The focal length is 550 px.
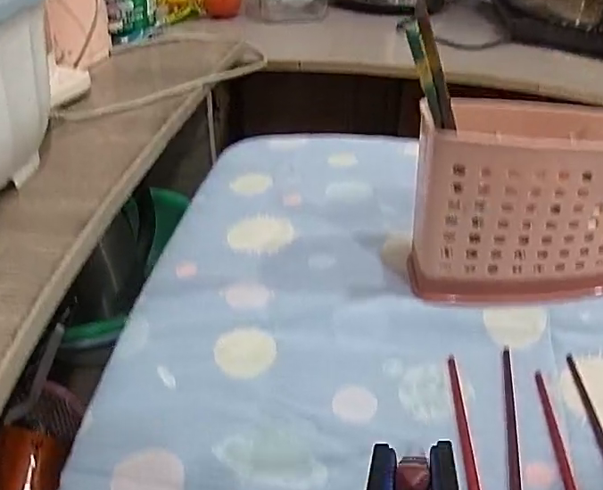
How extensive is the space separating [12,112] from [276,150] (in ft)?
1.039

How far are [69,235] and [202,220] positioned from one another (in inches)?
5.97

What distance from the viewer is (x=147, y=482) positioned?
0.308 metres

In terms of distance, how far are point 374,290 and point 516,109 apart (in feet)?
0.594

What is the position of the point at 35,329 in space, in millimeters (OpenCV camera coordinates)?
(-182, 50, 337)

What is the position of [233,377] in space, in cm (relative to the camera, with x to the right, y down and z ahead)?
(-4.9, 9.0, 37.1)

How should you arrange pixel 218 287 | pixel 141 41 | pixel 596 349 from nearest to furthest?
pixel 596 349, pixel 218 287, pixel 141 41

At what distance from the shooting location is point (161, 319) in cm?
42.1

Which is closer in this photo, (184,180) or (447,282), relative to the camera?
(447,282)

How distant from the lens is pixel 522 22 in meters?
0.905

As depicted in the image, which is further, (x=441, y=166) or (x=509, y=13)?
(x=509, y=13)

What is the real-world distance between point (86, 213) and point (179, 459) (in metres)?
0.215

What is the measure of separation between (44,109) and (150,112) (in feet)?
0.480

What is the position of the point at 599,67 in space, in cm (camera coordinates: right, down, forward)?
(52.1, -34.3, 85.7)

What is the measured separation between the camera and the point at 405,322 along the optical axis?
0.403 m

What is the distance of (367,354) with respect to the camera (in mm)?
382

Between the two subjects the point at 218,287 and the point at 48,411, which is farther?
the point at 48,411

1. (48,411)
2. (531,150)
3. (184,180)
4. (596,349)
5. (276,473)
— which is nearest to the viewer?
(276,473)

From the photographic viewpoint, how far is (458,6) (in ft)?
3.711

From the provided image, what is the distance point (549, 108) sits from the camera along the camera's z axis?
0.381 m

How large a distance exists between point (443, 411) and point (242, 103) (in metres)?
0.758

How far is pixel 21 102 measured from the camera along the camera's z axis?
419 millimetres

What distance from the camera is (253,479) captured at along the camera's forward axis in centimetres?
30.8
